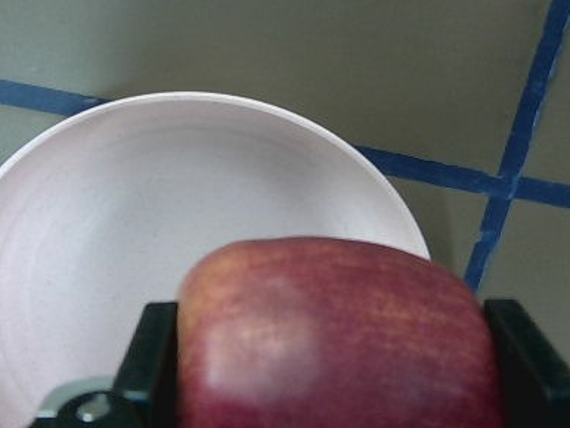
Locate an apple with one point. Not visible? Then just say "can't see it".
Answer: <334, 378>
What's the z-distance of pixel <87, 107> from the camera (inches)? Leave out the unit.
Answer: 10.8
What's the camera depth reading for pixel <285, 388> (inches)? Leave out the unit.
Answer: 5.2
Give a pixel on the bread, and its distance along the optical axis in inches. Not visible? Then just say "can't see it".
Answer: can't see it
